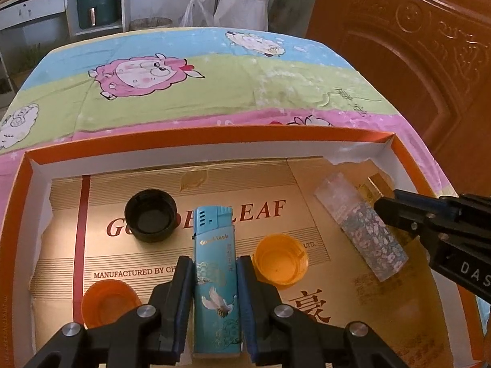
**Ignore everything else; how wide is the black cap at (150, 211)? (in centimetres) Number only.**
2.9

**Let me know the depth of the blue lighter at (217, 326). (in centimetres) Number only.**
9.9

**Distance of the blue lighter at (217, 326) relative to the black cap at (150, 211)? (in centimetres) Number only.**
7.4

